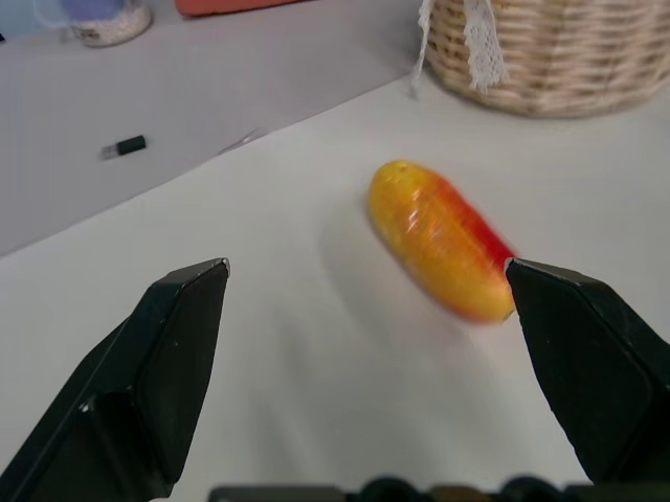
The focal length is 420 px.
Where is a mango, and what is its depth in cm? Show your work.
Position in the image: (445, 245)
Edges: (410, 273), (476, 211)
Size in the image = sqrt((476 - 410)**2 + (273 - 211)**2) = 91 px
Physical size ~ 4.4 cm
Distance from the camera = focal length * physical size / size in the image = 420 * 4.4 / 91 = 20.3 cm
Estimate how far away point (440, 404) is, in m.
0.184
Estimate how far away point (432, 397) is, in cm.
18.7
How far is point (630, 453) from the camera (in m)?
0.063
